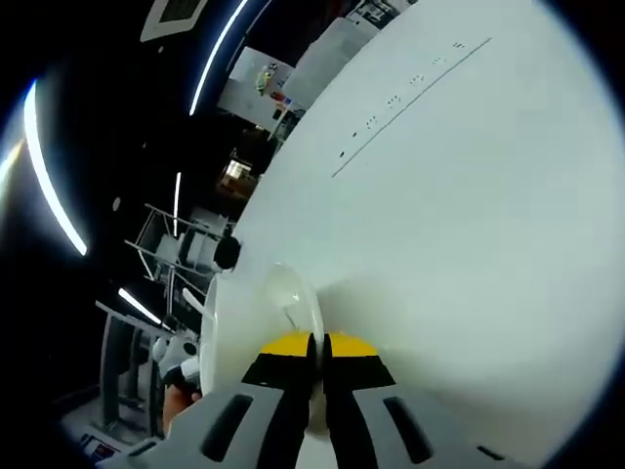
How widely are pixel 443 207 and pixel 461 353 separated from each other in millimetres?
88

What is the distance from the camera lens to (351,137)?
0.907 ft

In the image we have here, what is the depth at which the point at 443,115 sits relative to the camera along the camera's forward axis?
0.13m

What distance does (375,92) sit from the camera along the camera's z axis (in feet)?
0.87

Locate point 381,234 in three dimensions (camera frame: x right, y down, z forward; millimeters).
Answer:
(51, -1, 158)

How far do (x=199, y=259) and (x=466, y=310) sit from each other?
2606 mm

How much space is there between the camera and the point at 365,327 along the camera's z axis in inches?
5.27

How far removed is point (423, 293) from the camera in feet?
0.35

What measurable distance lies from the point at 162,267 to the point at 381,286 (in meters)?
3.41

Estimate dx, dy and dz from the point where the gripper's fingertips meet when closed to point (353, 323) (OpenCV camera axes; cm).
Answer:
(1.6, 1.2, 1.9)

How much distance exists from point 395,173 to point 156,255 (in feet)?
8.60

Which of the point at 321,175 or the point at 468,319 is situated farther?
the point at 321,175

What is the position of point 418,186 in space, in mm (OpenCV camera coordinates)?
(76, -37, 139)

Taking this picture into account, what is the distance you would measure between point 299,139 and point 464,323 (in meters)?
0.64

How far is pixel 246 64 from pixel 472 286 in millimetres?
4168

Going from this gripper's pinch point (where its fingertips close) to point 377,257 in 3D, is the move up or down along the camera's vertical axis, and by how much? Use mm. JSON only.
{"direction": "up", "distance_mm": 39}

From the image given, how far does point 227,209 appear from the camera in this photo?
16.361 feet

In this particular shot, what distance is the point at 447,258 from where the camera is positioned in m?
0.10

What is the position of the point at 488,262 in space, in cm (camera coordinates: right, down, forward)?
(8.7, 1.4, 7.8)

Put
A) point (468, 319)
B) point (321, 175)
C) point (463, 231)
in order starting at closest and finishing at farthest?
point (468, 319)
point (463, 231)
point (321, 175)

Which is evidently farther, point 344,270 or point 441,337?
point 344,270

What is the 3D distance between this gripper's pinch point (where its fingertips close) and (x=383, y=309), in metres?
0.03

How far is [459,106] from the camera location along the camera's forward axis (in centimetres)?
11.7

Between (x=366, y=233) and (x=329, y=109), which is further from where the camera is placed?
(x=329, y=109)

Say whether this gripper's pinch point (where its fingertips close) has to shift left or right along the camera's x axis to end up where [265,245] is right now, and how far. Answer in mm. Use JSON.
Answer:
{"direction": "left", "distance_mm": 127}

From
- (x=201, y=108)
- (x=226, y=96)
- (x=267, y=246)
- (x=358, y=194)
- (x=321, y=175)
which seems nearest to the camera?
(x=358, y=194)

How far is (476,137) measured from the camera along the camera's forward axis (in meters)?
0.10
